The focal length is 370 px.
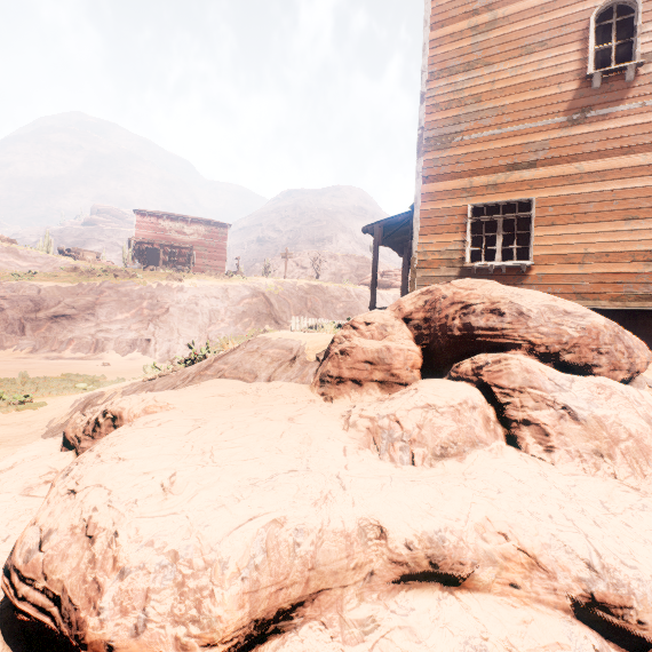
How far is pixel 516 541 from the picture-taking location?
1.80 metres

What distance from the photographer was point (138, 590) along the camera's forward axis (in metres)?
1.32

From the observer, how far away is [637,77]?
24.0 ft

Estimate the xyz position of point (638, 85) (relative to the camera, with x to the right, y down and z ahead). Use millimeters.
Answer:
(6313, -4862, 7300)

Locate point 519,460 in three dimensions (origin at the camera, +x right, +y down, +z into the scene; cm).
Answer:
(143, 99, 269)

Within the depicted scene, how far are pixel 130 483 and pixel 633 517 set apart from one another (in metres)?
2.85

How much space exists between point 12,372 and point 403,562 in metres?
18.8

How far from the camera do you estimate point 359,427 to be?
291cm

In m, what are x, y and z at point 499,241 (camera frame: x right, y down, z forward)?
(4.04, -1.96, 8.48)

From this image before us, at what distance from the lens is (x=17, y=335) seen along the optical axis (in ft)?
73.4

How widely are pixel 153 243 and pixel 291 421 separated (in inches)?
1630

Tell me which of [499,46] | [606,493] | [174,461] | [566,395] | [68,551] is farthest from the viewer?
[499,46]

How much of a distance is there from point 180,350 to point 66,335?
7.00m

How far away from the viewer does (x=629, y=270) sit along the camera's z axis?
727 cm

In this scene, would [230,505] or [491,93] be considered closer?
[230,505]

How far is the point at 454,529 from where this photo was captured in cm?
177

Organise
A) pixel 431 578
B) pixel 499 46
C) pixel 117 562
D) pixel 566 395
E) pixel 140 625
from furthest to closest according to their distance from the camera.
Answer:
pixel 499 46 > pixel 566 395 > pixel 431 578 > pixel 117 562 > pixel 140 625

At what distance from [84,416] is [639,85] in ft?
37.2

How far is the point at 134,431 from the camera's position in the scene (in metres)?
2.64

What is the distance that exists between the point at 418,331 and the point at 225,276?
28.4 metres

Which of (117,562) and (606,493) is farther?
(606,493)

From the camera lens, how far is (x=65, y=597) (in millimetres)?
1392

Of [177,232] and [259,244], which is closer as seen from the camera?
[177,232]
